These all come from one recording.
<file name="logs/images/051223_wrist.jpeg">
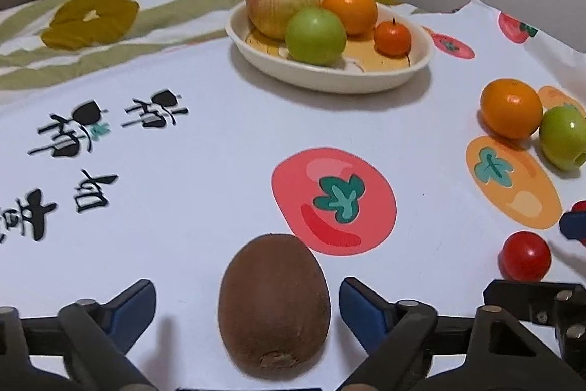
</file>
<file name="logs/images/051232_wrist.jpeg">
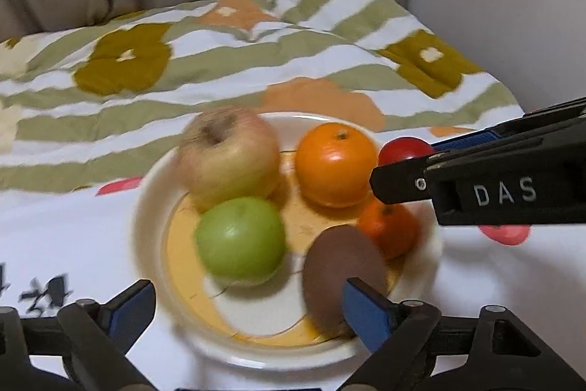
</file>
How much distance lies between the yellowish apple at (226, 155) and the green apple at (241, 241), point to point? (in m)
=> About 0.055 meters
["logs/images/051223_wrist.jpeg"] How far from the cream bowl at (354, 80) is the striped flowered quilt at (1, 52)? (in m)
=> About 0.892 meters
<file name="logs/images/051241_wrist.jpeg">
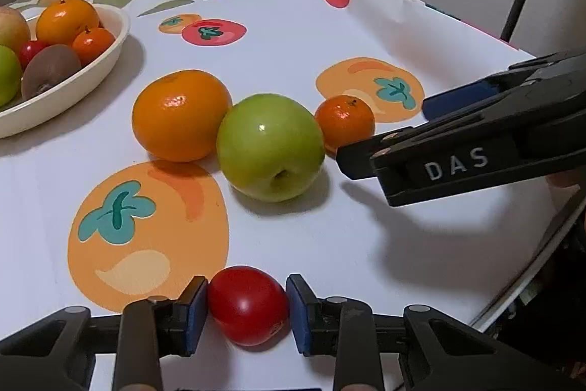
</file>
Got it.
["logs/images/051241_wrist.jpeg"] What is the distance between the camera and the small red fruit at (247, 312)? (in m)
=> About 0.133 meters
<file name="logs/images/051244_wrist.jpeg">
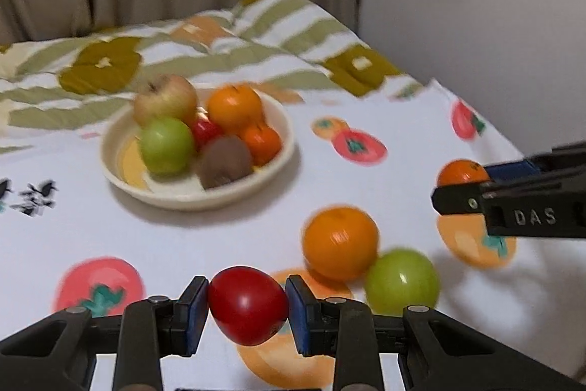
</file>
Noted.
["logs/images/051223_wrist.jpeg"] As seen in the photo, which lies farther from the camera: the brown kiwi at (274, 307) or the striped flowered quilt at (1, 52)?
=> The striped flowered quilt
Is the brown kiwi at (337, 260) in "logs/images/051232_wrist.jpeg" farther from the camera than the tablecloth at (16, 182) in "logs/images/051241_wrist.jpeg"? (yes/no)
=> No
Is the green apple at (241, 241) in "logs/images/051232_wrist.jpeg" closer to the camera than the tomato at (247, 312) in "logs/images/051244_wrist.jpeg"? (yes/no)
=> No
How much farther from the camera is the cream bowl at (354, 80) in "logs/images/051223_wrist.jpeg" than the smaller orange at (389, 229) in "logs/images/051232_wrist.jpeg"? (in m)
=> 0.050 meters
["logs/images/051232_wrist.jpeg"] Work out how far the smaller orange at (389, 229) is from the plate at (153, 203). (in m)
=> About 0.157 meters
